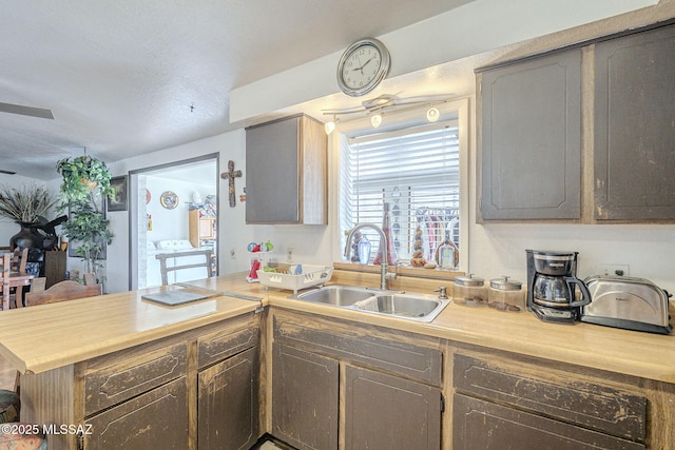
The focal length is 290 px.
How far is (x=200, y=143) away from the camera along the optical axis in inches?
131

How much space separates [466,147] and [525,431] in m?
1.40

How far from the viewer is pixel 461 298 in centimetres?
155

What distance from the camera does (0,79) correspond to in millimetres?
1987

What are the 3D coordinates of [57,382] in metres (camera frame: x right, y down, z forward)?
(-1.00, 0.56, 1.05)

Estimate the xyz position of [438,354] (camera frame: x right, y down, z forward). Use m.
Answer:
(0.42, 0.54, 1.21)

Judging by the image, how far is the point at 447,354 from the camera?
1.20 metres

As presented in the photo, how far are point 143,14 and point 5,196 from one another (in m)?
6.34

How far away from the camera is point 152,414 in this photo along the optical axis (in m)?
1.20

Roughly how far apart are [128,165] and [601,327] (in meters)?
5.30

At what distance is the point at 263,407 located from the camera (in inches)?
67.2

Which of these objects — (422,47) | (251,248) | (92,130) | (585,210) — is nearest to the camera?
(585,210)

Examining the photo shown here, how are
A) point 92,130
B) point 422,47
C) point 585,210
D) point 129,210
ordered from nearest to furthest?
1. point 585,210
2. point 422,47
3. point 92,130
4. point 129,210

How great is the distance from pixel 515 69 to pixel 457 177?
0.67 meters

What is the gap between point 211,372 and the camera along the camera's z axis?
1422 millimetres

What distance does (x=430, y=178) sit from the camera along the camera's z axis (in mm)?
1975

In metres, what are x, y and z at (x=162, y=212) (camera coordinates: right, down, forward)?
(-3.17, -0.23, 5.33)

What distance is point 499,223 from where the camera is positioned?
148 cm

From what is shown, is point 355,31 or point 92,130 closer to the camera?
point 355,31

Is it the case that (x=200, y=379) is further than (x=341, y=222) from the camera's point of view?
No

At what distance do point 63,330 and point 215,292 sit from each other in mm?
747

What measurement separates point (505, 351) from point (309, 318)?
91 cm

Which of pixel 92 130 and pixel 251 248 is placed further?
pixel 92 130
